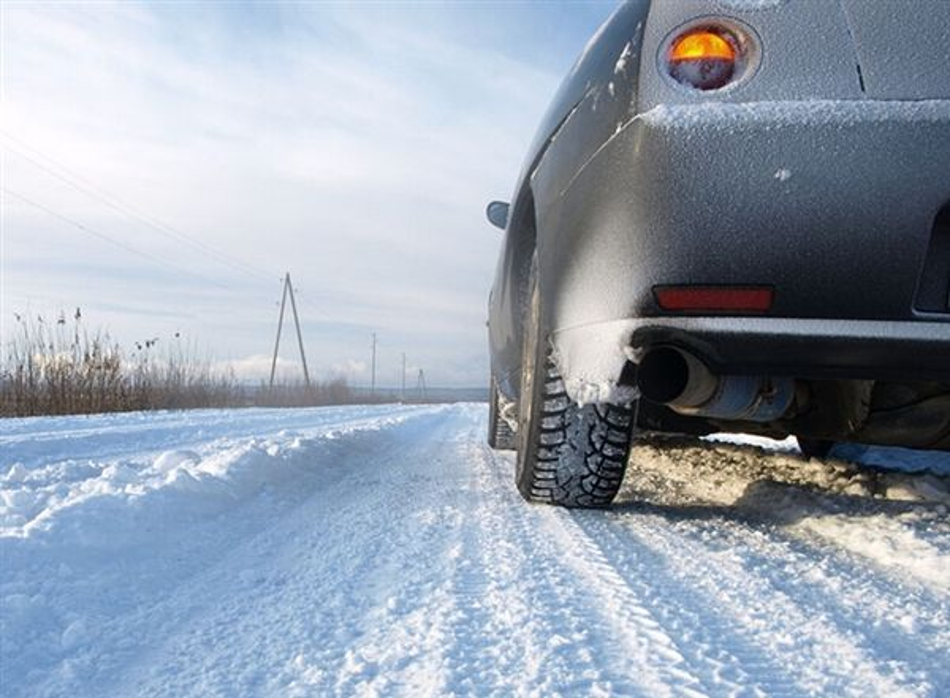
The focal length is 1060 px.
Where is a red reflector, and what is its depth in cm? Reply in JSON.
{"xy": [714, 298], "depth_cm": 149.8}
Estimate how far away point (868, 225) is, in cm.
143.0
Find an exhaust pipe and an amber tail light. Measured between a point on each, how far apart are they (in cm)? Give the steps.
Exhaust pipe: pixel (711, 388), depth ≈ 172.8 cm
Amber tail light: pixel (703, 59), depth ≈ 149.8 cm
Offset across the image ≈ 47.9 cm
Depth offset = 172.8 - 149.8 = 23.0 cm
Total distance = sqrt(offset across the image^2 + depth offset^2) = sqrt(47.9^2 + 23.0^2) = 53.1 cm
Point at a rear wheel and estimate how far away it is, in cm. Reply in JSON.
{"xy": [566, 429], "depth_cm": 186.4}
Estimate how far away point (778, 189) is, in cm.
145.6
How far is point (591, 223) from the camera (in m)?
1.625
